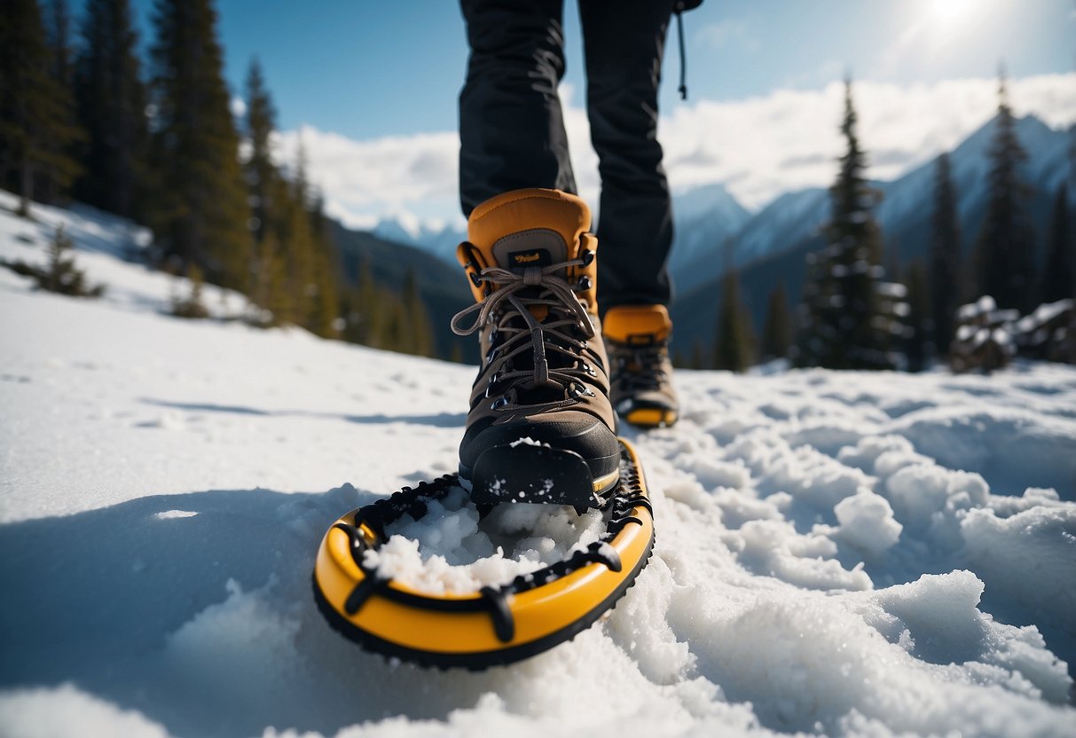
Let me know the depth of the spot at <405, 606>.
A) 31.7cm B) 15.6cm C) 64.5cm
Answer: A)
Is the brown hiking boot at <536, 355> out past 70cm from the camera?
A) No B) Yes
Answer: A)
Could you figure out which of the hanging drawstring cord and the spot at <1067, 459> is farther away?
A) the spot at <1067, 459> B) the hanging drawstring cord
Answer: B)
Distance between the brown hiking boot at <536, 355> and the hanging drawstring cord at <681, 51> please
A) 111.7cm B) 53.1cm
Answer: B)
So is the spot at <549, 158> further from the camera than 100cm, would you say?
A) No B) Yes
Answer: A)
